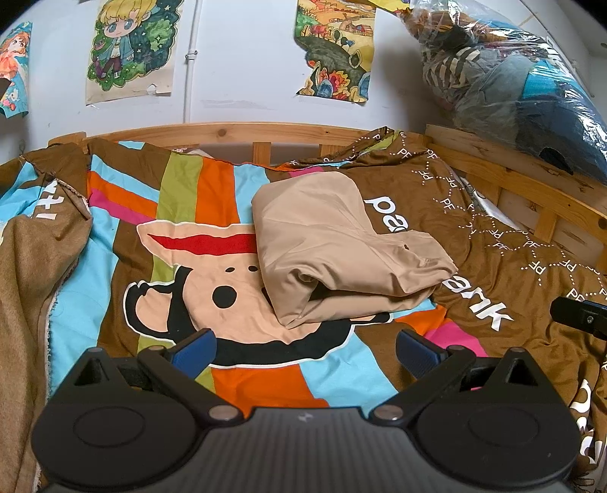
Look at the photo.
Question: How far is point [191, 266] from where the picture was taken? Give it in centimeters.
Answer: 39.9 cm.

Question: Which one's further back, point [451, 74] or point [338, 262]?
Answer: Point [451, 74].

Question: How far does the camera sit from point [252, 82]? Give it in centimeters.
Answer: 65.7 cm.

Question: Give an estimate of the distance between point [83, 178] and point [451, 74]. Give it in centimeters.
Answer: 87.4 cm.

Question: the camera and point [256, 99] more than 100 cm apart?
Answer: No.

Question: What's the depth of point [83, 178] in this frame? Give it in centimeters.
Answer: 33.7 cm.

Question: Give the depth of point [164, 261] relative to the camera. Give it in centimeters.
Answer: 38.8 cm.

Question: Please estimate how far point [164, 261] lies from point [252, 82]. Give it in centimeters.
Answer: 56.6 cm.

